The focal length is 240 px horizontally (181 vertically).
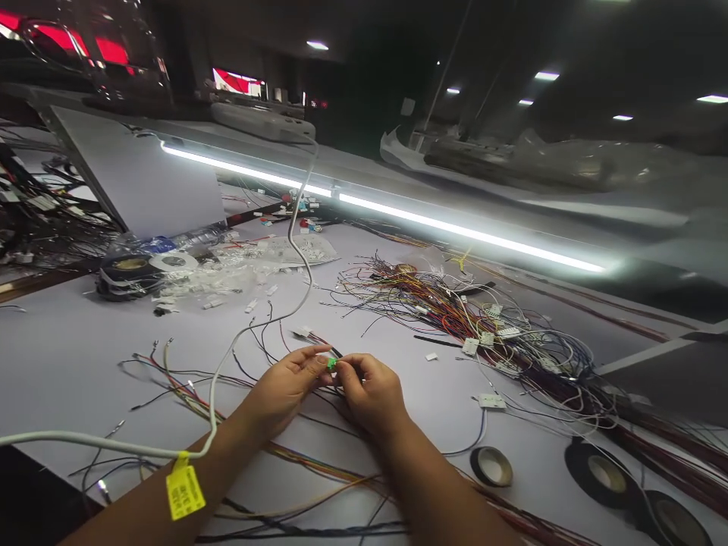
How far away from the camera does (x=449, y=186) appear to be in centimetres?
21.8

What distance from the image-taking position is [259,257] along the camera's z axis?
0.535 metres

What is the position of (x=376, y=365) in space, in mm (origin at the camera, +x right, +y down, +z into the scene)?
(16, 156, 304)

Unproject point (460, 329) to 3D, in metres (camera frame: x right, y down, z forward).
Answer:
(0.196, 0.153, 0.487)

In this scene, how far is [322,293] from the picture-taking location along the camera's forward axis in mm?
535

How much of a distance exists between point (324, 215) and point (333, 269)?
380 mm

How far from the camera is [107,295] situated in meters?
0.423

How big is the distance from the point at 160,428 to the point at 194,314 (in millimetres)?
218

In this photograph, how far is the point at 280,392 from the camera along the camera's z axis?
0.893 feet

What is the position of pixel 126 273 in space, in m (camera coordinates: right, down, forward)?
(-0.428, 0.002, 0.433)

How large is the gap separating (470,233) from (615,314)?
744 mm

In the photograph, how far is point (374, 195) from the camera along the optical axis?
10.42 inches

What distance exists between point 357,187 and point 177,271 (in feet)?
1.374

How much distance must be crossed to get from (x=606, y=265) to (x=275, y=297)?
19.80 inches

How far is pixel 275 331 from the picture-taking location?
425 millimetres

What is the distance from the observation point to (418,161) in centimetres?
26.7

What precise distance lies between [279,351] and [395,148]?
0.425 metres

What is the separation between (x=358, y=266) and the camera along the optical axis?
0.652 m
